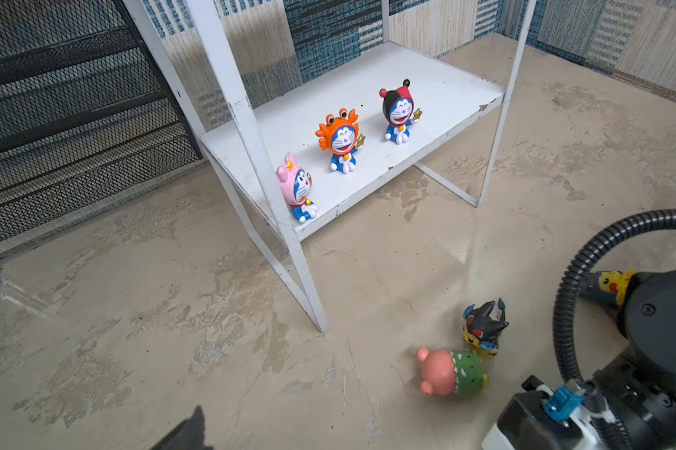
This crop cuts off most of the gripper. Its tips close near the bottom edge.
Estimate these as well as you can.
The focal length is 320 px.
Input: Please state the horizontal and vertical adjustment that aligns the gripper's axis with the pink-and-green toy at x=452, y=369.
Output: Move 9.0 cm to the right and 14.3 cm down.
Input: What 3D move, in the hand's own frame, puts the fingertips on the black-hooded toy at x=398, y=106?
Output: In the tool frame, the offset from the fingertips to the black-hooded toy at x=398, y=106 is 3.6 cm to the right, 7.3 cm up and 25.5 cm forward.
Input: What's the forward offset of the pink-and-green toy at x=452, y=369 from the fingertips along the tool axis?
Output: About 17.0 cm along the axis.
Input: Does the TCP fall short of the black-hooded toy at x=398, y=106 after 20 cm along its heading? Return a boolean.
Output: True
